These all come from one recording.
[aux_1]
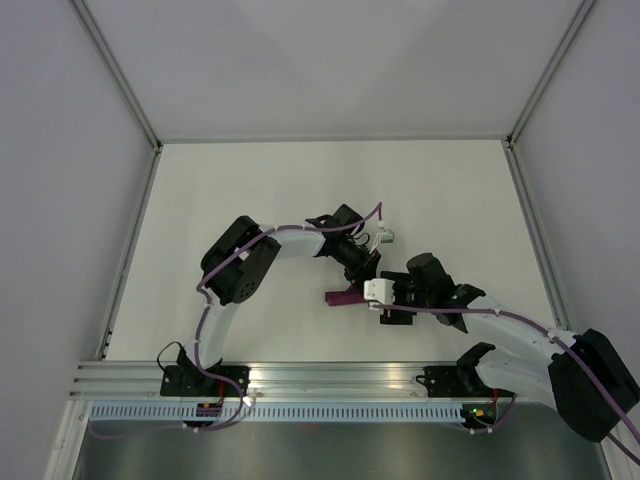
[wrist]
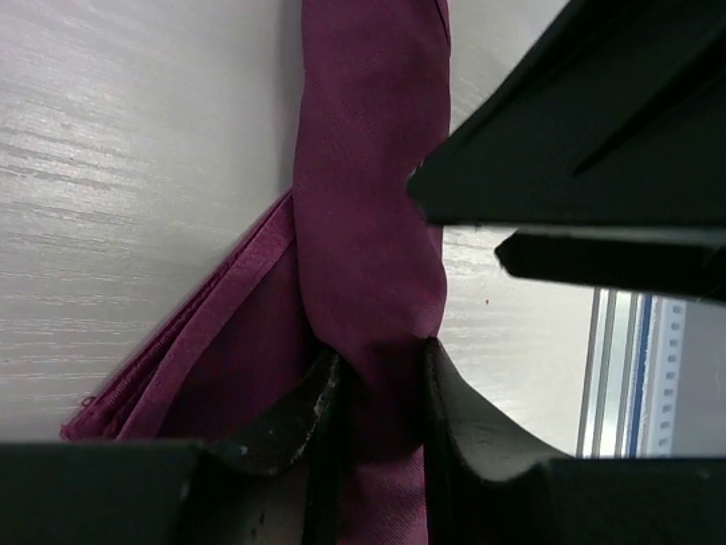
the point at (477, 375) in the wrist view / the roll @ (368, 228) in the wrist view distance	96 millimetres
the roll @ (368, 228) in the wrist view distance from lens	130 millimetres
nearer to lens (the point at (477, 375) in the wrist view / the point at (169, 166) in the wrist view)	the point at (169, 166) in the wrist view
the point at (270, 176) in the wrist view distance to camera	137 millimetres
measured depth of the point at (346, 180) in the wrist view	131 millimetres
